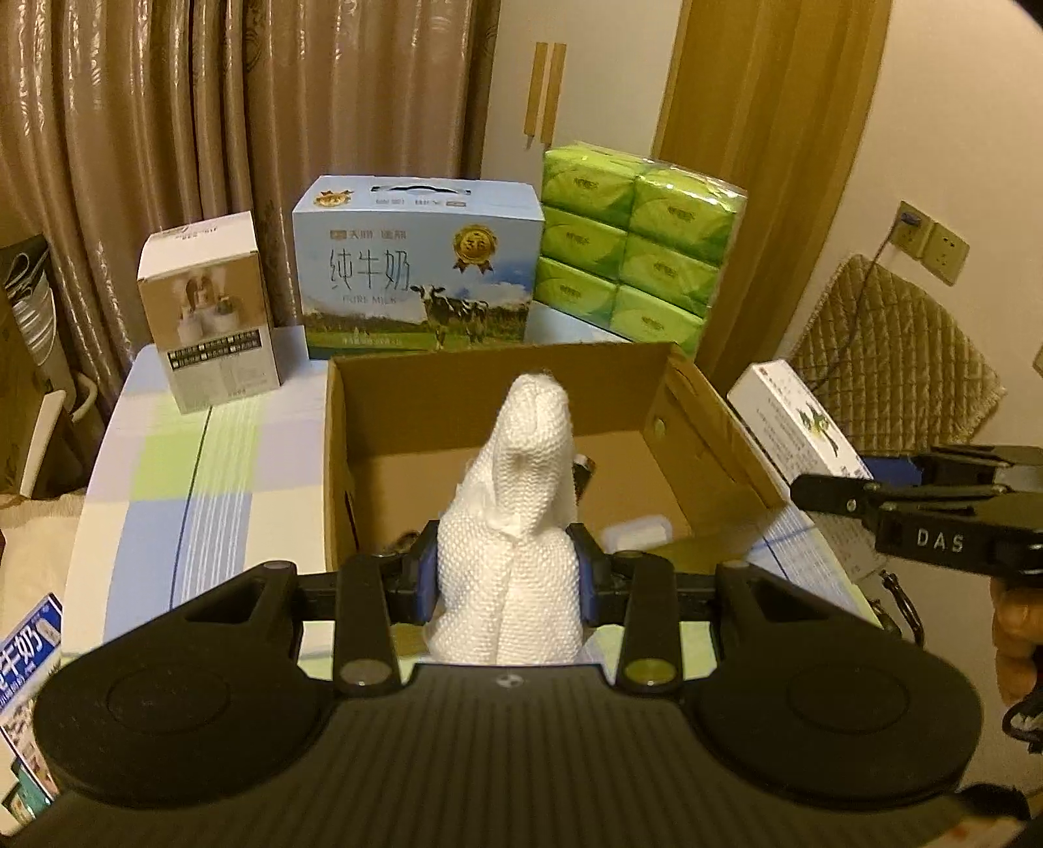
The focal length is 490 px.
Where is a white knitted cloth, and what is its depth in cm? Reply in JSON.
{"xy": [522, 496], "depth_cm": 12.1}
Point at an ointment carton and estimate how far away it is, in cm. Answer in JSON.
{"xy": [793, 424], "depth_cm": 21.4}
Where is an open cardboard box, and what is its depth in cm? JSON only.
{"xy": [435, 408], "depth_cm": 44.3}
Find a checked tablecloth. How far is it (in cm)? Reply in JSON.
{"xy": [183, 496], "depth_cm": 39.9}
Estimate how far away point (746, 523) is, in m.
0.31
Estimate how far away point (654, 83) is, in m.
0.55
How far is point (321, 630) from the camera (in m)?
0.34
